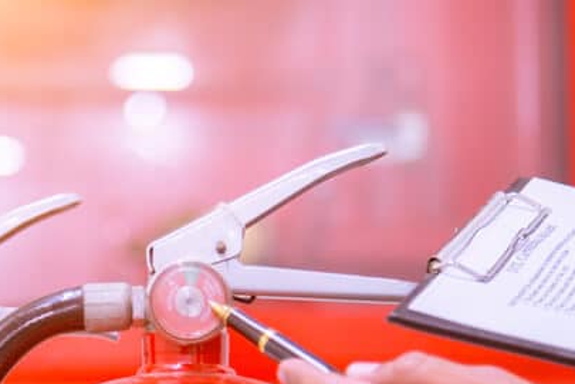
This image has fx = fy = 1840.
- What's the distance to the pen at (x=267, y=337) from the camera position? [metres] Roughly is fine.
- Roughly 0.82 m from the viewpoint.
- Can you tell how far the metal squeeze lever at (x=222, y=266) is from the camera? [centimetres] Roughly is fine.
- Maybe 88 cm.
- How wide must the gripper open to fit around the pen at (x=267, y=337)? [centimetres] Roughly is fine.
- About 1 cm.
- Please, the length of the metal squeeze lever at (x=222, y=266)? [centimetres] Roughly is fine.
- Maybe 13 cm.
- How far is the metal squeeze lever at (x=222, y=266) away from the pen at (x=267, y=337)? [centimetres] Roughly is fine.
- That's roughly 7 cm.
